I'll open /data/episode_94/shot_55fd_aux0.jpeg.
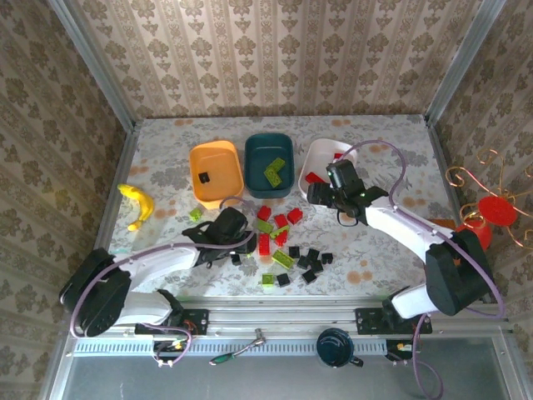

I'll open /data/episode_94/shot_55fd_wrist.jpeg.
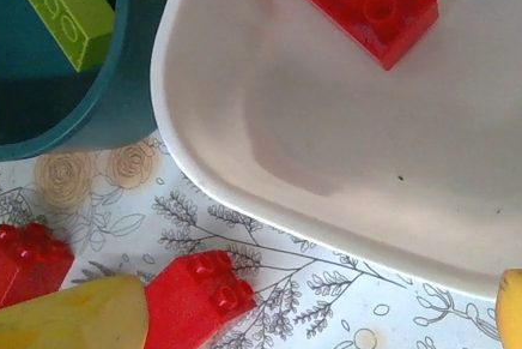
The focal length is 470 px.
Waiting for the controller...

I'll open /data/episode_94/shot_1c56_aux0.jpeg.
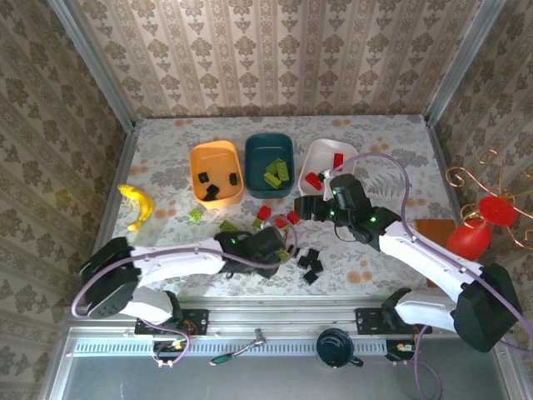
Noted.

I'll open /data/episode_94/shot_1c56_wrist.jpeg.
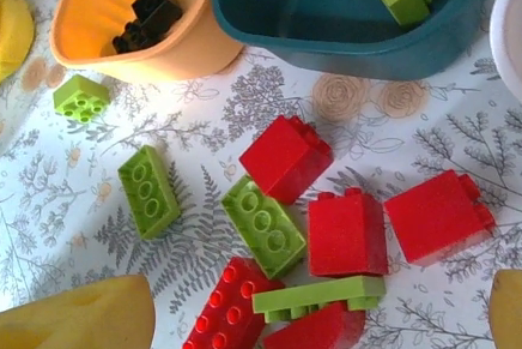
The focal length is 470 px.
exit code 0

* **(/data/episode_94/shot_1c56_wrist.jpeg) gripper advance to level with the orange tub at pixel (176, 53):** 9 inches
